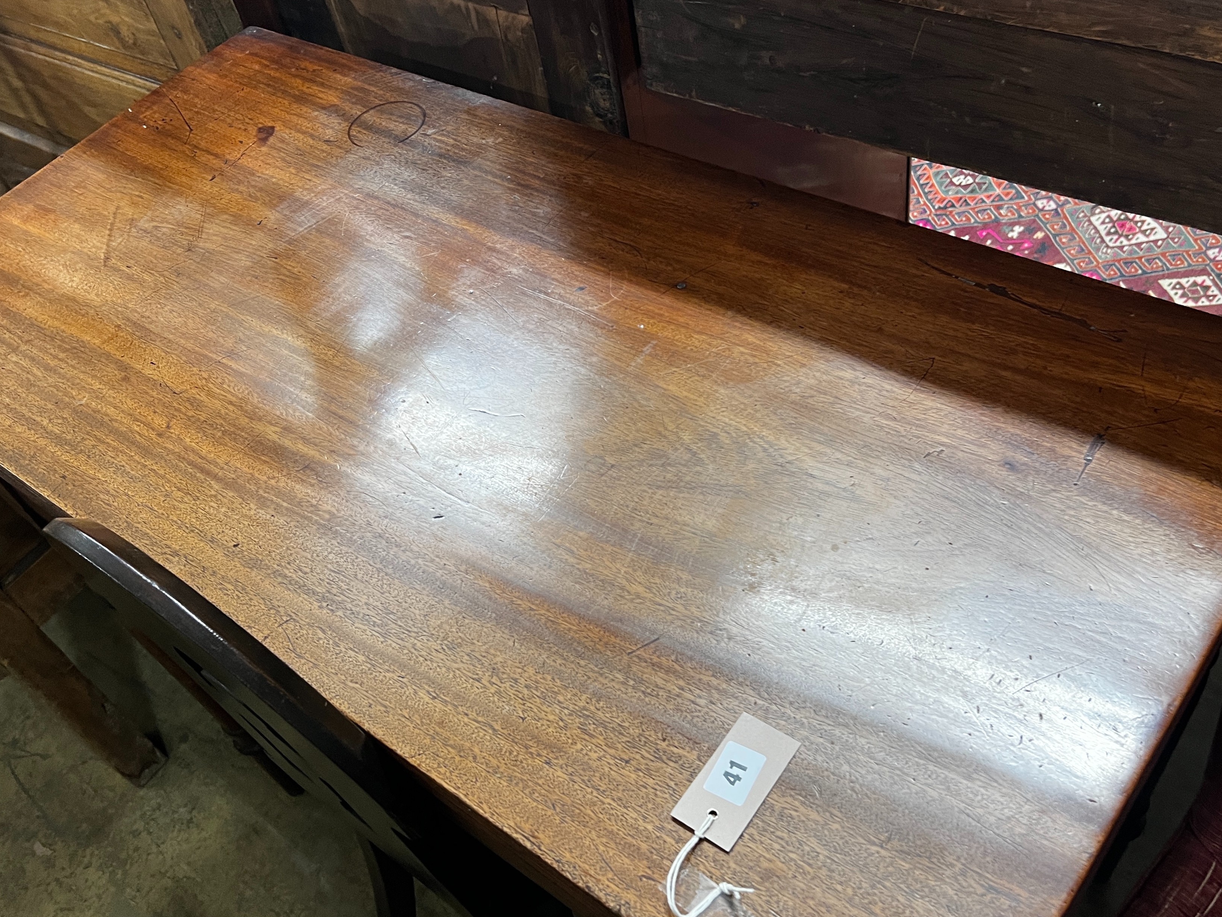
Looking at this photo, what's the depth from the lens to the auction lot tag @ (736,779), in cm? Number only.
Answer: 74
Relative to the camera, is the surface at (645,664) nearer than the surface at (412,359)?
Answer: yes
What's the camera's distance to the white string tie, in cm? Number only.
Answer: 71
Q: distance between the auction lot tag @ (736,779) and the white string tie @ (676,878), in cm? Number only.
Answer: 7
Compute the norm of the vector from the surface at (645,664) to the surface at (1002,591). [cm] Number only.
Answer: 22
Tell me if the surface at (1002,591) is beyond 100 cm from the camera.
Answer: no
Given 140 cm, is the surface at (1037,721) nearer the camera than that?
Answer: yes
